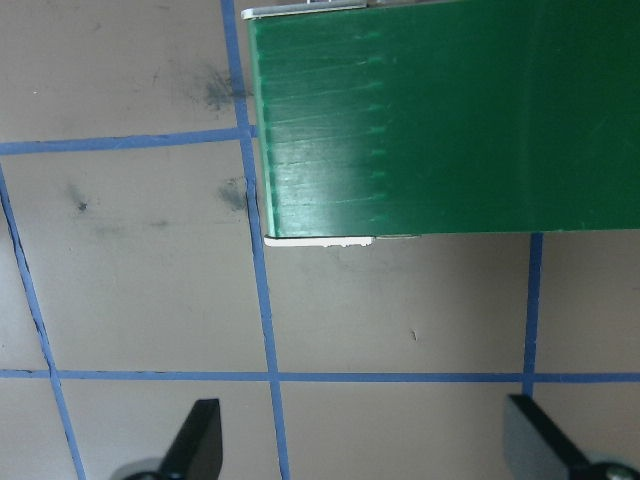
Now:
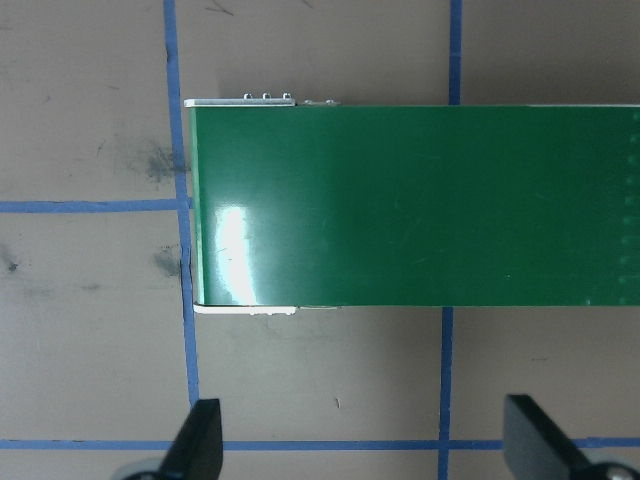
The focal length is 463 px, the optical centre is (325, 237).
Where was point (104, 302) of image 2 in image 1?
[173, 238]
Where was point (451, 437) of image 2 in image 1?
[537, 370]
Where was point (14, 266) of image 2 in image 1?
[83, 205]
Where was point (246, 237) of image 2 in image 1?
[314, 164]
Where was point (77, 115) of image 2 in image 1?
[129, 42]
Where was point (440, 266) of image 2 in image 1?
[535, 186]
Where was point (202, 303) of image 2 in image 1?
[272, 235]
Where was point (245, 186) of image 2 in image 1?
[312, 106]
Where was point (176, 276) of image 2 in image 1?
[243, 210]
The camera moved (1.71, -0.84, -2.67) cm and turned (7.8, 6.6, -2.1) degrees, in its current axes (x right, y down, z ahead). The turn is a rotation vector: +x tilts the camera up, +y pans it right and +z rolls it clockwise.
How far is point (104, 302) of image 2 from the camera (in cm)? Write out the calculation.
Match in image 1: (173, 238)
Lens distortion: small
Corrected for the turn = (173, 238) rotated by (-7.8, -6.6, 2.1) degrees = (108, 296)
Shift in y = 296 − 302 = -6 px, too small to triangulate
Depth by eye ≈ 43.4 cm
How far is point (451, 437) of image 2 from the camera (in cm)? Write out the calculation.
Match in image 1: (537, 370)
Lens distortion: small
Corrected for the turn = (537, 370) rotated by (-7.8, -6.6, 2.1) degrees = (478, 441)
Shift in x = 478 − 451 = 27 px
Pixels from centre = 478 − 325 = 153 px
Depth = (focal length × move right − pixels from centre × move ahead) / shift = (463 × 1.71 − 153 × (-2.67)) / 27 = (791.73 − (-408.51)) / 27 = 1200.24 / 27 = 44.5 cm
